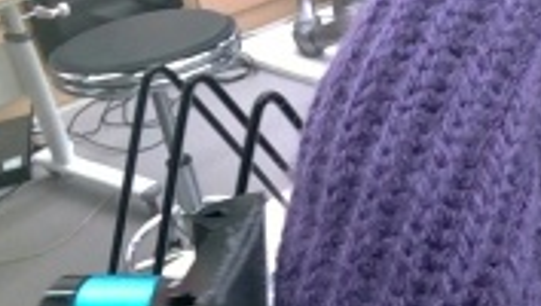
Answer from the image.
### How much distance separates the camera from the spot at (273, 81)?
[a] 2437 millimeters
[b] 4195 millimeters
a

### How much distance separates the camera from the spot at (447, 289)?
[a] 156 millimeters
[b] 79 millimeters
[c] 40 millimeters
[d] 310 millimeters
b

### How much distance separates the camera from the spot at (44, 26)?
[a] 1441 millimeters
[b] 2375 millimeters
b

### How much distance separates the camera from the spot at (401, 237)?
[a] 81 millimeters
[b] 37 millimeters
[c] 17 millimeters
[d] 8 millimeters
a

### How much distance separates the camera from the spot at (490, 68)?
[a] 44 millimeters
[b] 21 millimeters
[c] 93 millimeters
c

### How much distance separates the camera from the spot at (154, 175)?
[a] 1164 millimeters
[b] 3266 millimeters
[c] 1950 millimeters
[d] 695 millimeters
c

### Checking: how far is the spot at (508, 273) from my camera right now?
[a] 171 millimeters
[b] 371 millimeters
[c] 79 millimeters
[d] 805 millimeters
c

